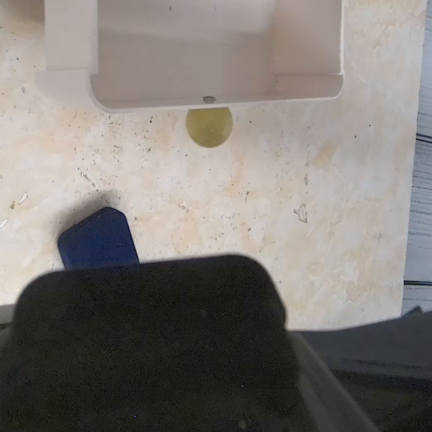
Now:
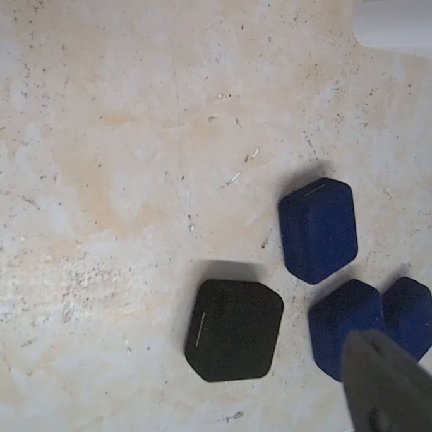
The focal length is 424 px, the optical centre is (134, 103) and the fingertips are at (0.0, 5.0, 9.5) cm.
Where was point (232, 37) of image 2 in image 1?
out of view
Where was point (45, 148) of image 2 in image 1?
out of view
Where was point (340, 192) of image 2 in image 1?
[111, 221]
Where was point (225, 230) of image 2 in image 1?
out of view
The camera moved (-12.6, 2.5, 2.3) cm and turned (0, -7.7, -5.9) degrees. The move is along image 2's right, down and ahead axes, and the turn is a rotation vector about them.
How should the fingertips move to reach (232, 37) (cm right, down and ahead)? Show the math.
Match in image 1: out of view, so can't triangulate
Depth ~ 26.7 cm
Right of the camera ~ 6.2 cm
Down from the camera ~ -3.9 cm
Offset = (right, down, depth) - fingertips = (6.2, -3.9, 26.7) - (0.0, 5.0, 9.5) = (6.2, -8.9, 17.2) cm
Between the fingers? no
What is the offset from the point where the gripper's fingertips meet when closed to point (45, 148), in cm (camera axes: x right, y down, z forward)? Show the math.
Match in image 1: out of view, so can't triangulate
Depth ~ 21.8 cm
Right of the camera ~ -4.6 cm
Down from the camera ~ 2.1 cm
Offset = (right, down, depth) - fingertips = (-4.6, 2.1, 21.8) - (0.0, 5.0, 9.5) = (-4.6, -2.9, 12.3) cm
Between the fingers? no
